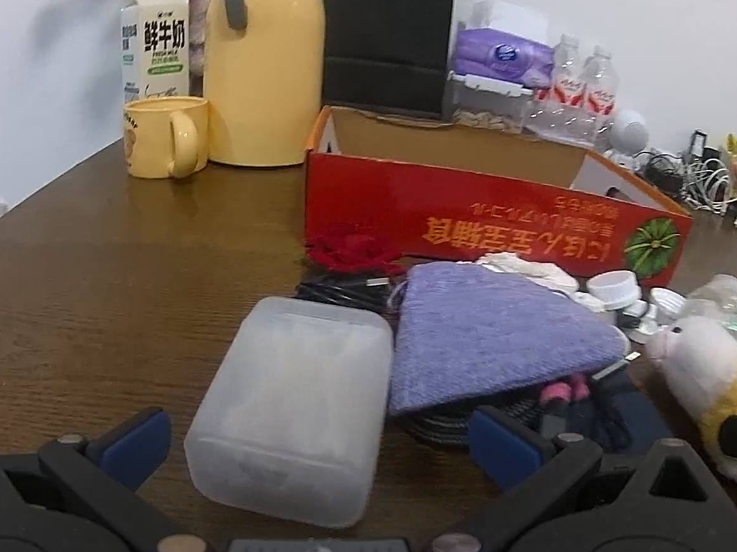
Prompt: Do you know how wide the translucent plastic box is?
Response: Approximately 6.4 centimeters.

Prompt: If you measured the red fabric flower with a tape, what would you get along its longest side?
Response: 5.5 centimeters.

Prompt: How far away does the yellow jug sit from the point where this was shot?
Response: Maybe 45.4 centimeters.

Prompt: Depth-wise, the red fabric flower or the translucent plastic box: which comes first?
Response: The translucent plastic box sits closer.

